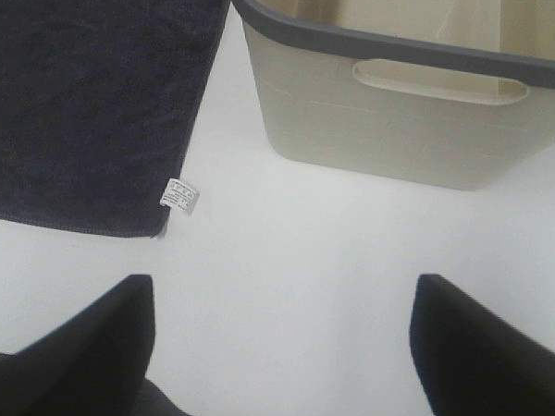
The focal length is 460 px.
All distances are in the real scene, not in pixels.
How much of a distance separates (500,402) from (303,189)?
1.084ft

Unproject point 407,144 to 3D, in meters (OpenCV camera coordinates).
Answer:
(0.093, -0.045, 0.328)

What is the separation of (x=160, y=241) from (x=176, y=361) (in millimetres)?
96

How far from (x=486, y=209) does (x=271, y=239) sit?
0.617 feet

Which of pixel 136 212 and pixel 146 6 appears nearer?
pixel 136 212

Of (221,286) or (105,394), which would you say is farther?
(221,286)

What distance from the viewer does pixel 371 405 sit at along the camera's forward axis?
1.154 ft

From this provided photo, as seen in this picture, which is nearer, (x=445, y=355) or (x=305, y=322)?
(x=445, y=355)

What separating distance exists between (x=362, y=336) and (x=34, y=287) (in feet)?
0.864

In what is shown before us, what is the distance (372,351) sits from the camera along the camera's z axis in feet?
1.196

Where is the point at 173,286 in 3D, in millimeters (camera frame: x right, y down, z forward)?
(-84, 63, 380)

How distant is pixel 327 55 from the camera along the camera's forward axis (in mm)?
238

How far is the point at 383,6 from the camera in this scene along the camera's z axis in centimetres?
46.5

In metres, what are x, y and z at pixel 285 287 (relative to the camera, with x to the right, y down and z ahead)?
(0.006, 0.065, 0.380)

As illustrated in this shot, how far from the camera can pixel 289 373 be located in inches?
14.17

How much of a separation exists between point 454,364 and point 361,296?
0.933 feet

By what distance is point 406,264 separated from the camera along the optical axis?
0.386m

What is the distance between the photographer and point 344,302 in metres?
0.376

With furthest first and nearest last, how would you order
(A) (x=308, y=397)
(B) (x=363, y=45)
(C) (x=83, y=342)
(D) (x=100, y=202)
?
(D) (x=100, y=202) > (A) (x=308, y=397) > (B) (x=363, y=45) > (C) (x=83, y=342)

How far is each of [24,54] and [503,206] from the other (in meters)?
0.462

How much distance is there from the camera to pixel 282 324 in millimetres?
371

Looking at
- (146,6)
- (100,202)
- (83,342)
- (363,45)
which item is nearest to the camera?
(83,342)

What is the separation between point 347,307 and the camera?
37.5 centimetres
